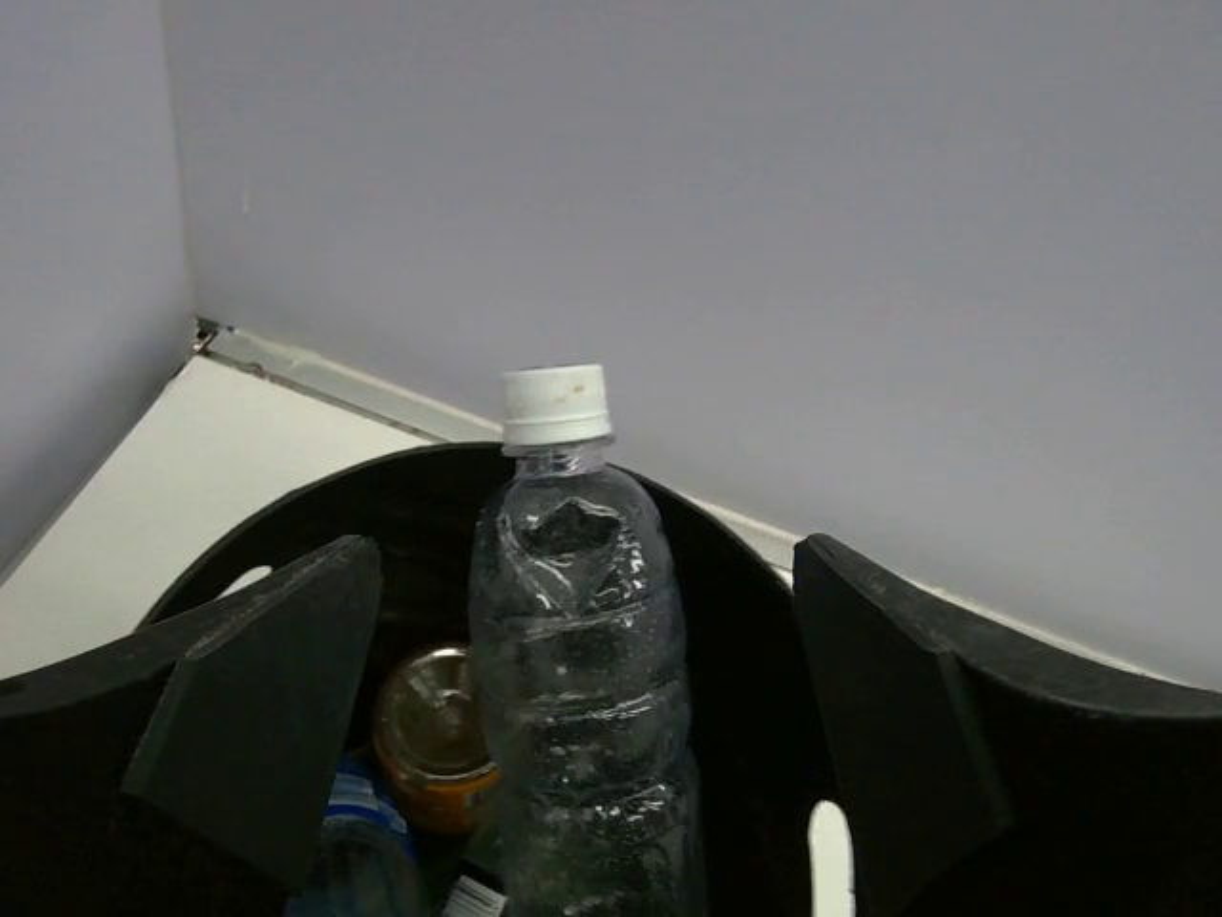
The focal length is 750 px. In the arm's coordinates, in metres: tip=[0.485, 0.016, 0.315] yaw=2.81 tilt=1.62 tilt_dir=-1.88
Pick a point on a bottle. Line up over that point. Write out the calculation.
Bottle: pixel (579, 640)
Going straight down, the gripper lands at: (493, 714)
Offset right in the image ~ 0.015 m
Offset up in the image ~ 0.011 m
Image right, in the arm's axes = (cos(yaw), sin(yaw)) = (cos(2.81), sin(2.81)) = (-0.946, 0.326)
Image up, in the arm's axes = (-sin(yaw), cos(yaw)) = (-0.326, -0.946)
Move = offset right * image right + offset up * image up = 0.015 * (-0.946, 0.326) + 0.011 * (-0.326, -0.946) = (-0.018, -0.006) m
Target = tip + move = (0.485, 0.016) + (-0.018, -0.006) = (0.467, 0.010) m
Length of the move = sqrt((-0.018)**2 + (-0.006)**2) = 0.019 m
Lined up before the move (within 0.02 m)? 0.019 < 0.02, so yes
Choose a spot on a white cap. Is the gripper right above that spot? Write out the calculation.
White cap: pixel (558, 402)
Going straight down, the gripper lands at: (493, 714)
Offset right in the image ~ -0.003 m
Offset up in the image ~ 0.062 m
Image right, in the arm's axes = (cos(yaw), sin(yaw)) = (cos(2.81), sin(2.81)) = (-0.946, 0.326)
Image up, in the arm's axes = (-sin(yaw), cos(yaw)) = (-0.326, -0.946)
Move = offset right * image right + offset up * image up = -0.003 * (-0.946, 0.326) + 0.062 * (-0.326, -0.946) = (-0.017, -0.060) m
Target = tip + move = (0.485, 0.016) + (-0.017, -0.060) = (0.468, -0.044) m
Length of the move = sqrt((-0.017)**2 + (-0.060)**2) = 0.062 m
Lined up (within 0.02 m)? 0.062 >= 0.02, so no
